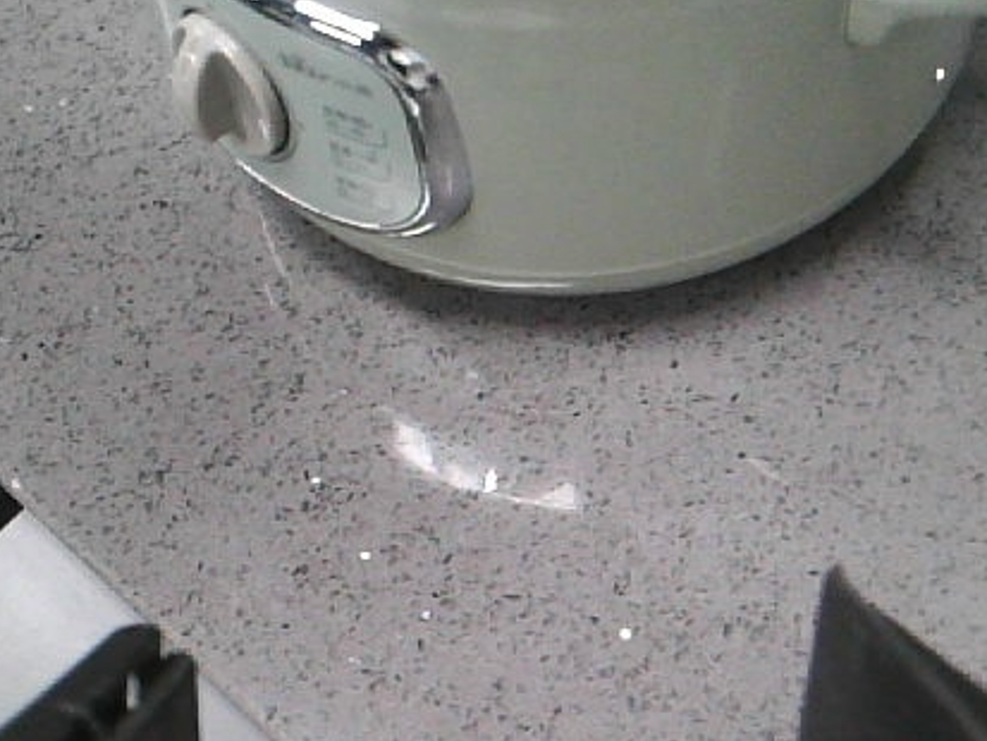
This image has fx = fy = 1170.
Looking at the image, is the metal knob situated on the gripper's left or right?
Horizontally, the metal knob is offset from the gripper to the left.
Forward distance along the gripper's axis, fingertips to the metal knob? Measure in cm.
In the gripper's forward direction, the gap from the tips to the metal knob measures 20.2 centimetres.
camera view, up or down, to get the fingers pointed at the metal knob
In the camera picture, the jaws need to travel toward the metal knob by going up.
